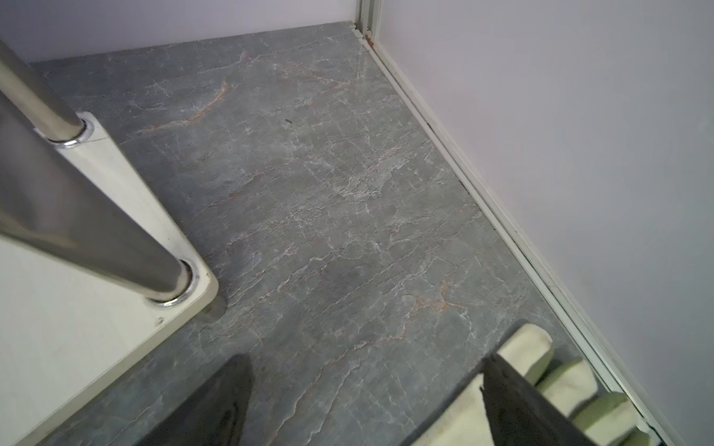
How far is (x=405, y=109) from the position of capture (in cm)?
38.1

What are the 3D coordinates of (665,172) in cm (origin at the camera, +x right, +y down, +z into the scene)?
(23.4, -3.5, 19.6)

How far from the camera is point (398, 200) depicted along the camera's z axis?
30.6 centimetres

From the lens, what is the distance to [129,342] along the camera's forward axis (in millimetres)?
160

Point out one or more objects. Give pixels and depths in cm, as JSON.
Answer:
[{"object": "cream glove", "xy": [443, 435], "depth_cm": 20.4}]

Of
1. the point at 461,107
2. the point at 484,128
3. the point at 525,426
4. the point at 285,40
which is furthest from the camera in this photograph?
the point at 285,40

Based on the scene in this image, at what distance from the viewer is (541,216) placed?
29.3cm

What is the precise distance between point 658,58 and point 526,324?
0.699 feet

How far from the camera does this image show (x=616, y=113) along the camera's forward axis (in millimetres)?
209

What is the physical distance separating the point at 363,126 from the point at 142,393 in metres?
0.329

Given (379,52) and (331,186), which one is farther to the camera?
(379,52)

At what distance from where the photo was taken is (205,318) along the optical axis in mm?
220

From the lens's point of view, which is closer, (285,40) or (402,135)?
(402,135)

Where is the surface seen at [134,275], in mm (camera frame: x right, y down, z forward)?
(-116, 26, 143)

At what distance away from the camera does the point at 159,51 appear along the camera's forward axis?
0.381m

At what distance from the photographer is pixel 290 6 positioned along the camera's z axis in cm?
44.0

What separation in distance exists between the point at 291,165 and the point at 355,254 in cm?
12.6

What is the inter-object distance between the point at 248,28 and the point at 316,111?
210mm
